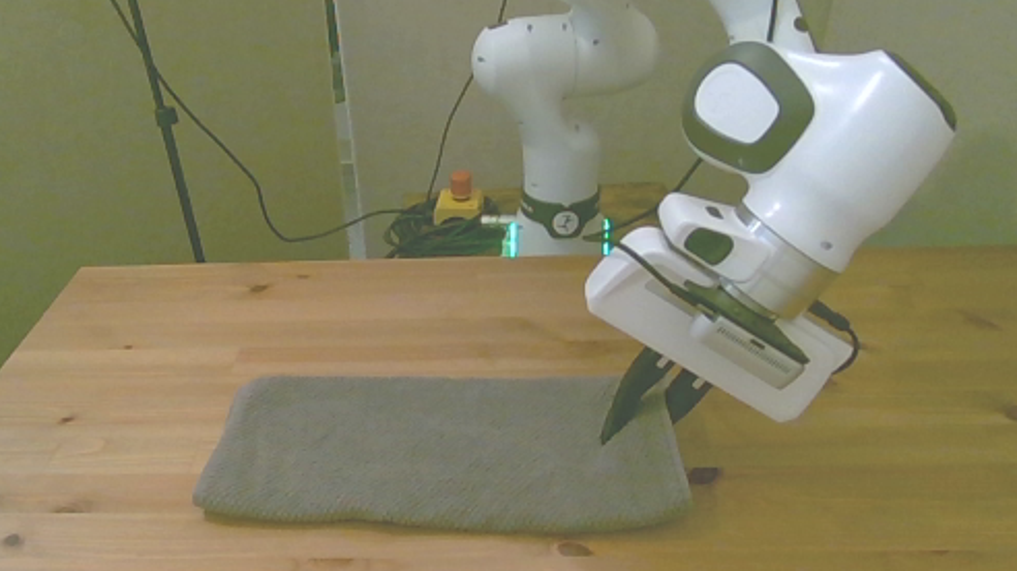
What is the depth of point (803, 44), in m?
0.678
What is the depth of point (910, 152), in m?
0.516
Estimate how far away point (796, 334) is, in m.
0.604
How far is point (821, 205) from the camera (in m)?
0.541
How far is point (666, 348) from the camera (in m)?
0.620
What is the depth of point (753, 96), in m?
0.562
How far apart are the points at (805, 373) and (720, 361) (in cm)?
6.4
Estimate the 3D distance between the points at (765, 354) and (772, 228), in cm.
10.8
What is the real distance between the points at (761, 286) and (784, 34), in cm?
25.5
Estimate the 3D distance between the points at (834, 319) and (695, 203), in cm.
13.8
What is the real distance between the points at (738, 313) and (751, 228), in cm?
6.3
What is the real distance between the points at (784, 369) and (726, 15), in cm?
32.1
